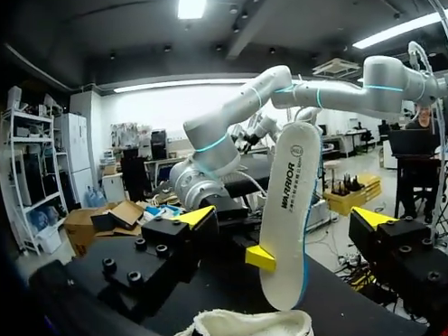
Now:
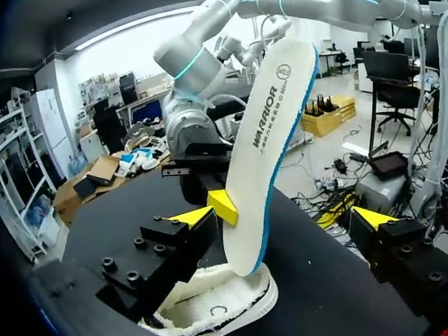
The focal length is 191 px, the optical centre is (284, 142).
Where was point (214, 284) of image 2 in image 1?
[253, 331]
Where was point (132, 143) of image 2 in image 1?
[160, 198]
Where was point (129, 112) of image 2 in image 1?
[156, 167]
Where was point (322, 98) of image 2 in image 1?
[349, 177]
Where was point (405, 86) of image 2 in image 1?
[427, 159]
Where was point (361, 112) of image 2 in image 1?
[386, 189]
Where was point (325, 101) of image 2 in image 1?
[352, 181]
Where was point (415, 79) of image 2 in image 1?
[437, 150]
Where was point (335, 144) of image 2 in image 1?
hidden
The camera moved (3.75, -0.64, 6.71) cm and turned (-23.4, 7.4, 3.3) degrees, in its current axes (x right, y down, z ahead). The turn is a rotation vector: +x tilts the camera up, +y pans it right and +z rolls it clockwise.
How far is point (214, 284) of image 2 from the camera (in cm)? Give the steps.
Match in image 1: (253, 331)
Lens distortion: too large to triangulate
Estimated depth ≈ 19.7 cm
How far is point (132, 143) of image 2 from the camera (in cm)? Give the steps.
Match in image 1: (160, 198)
Lens distortion: too large to triangulate
Estimated depth ≈ 109.8 cm
